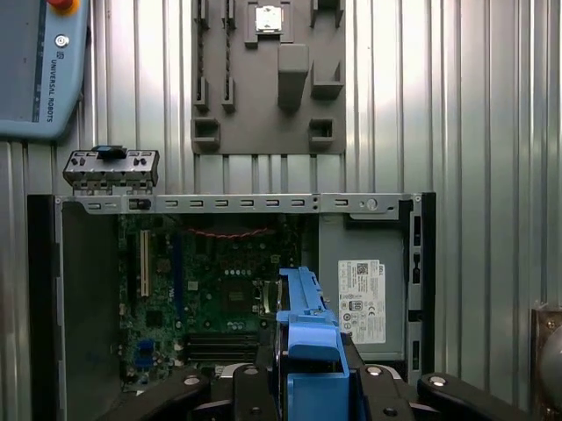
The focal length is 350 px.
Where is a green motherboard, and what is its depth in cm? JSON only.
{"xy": [196, 278], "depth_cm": 46.2}
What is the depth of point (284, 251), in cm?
45.9
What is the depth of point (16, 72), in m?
0.443
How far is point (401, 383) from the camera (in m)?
0.108
